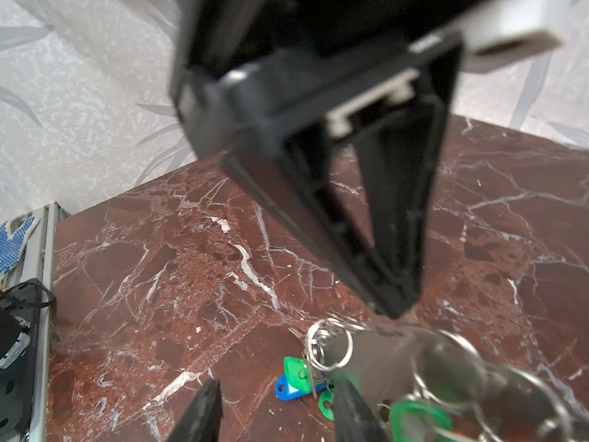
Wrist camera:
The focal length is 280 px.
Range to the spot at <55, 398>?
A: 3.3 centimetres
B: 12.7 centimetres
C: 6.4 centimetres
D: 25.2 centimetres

D

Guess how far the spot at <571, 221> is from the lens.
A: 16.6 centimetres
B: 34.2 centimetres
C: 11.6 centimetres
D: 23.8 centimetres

B

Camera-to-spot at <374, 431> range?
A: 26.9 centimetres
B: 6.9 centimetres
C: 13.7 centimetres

B

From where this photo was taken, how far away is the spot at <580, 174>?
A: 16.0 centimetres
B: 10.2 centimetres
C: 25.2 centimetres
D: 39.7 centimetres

D

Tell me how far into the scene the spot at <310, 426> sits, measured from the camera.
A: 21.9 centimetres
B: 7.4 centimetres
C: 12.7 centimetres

A

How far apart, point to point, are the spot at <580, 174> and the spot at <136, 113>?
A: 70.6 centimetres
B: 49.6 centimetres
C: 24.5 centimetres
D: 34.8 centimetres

A

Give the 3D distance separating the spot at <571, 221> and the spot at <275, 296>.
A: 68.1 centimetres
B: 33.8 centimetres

B

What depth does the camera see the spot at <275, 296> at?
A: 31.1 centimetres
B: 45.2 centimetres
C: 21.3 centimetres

A

